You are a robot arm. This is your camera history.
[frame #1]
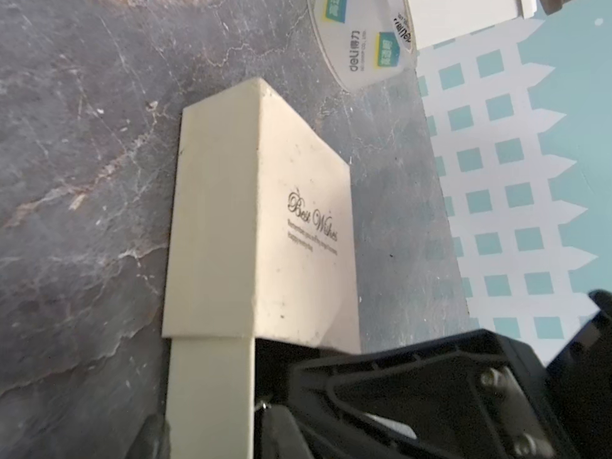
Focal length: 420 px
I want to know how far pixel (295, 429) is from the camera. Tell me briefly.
Pixel (295, 429) appears at a camera distance of 8.9 cm.

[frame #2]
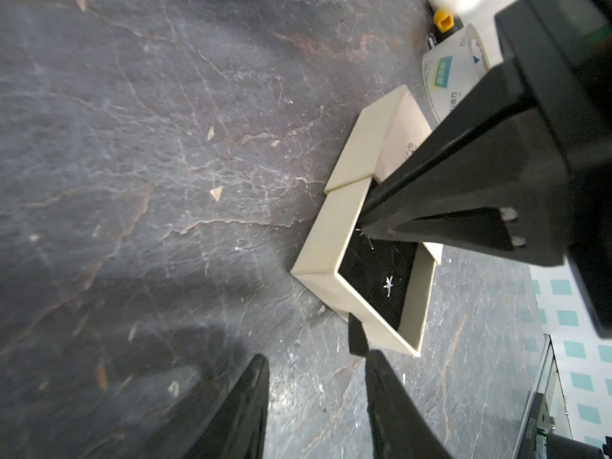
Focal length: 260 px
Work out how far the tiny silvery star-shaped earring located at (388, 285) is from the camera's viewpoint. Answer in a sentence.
The distance from the camera to the tiny silvery star-shaped earring located at (388, 285) is 15.0 cm.

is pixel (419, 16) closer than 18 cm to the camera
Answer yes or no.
No

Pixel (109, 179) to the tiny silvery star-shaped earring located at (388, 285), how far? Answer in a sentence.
The distance from pixel (109, 179) to the tiny silvery star-shaped earring located at (388, 285) is 13.8 cm.

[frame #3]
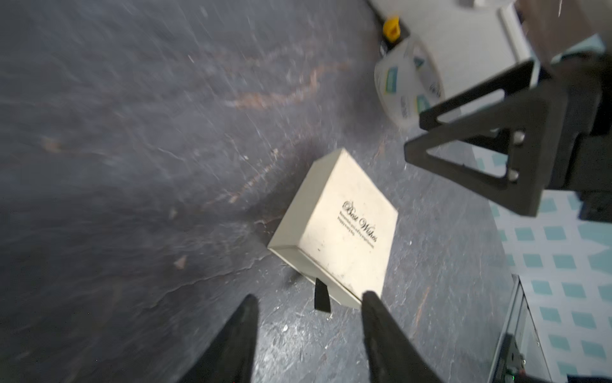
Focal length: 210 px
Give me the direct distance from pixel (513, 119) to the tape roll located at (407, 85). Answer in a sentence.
The direct distance between pixel (513, 119) and the tape roll located at (407, 85) works out to 16.4 cm.

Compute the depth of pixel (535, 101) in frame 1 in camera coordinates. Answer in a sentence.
Pixel (535, 101) in frame 1 appears at a camera distance of 65.1 cm.

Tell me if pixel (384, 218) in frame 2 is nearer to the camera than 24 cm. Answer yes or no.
Yes

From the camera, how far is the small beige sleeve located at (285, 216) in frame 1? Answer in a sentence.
The scene depth at the small beige sleeve located at (285, 216) in frame 1 is 14.1 cm.

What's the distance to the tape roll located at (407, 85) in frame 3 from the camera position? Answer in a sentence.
Looking through the camera, the tape roll located at (407, 85) in frame 3 is about 26.7 cm away.

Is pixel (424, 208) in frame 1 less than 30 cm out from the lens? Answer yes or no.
No

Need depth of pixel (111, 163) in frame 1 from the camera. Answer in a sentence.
Looking through the camera, pixel (111, 163) in frame 1 is about 12.0 cm away.

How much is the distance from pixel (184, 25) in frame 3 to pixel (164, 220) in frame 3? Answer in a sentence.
A string stretched from pixel (184, 25) in frame 3 to pixel (164, 220) in frame 3 would measure 12.0 cm.

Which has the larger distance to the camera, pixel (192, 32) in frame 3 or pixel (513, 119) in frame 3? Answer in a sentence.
From the camera's viewpoint, the farther of pixel (192, 32) in frame 3 and pixel (513, 119) in frame 3 is pixel (192, 32) in frame 3.

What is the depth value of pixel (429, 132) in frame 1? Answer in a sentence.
The distance between the lens and pixel (429, 132) in frame 1 is 65.1 cm.

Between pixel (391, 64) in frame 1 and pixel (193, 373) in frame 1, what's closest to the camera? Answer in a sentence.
Between pixel (193, 373) in frame 1 and pixel (391, 64) in frame 1, the nearer to the camera turns out to be pixel (193, 373) in frame 1.

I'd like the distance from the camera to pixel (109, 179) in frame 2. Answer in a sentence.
Relative to the camera, pixel (109, 179) in frame 2 sits at a depth of 8.6 cm.

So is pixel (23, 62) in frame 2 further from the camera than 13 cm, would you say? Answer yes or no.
No

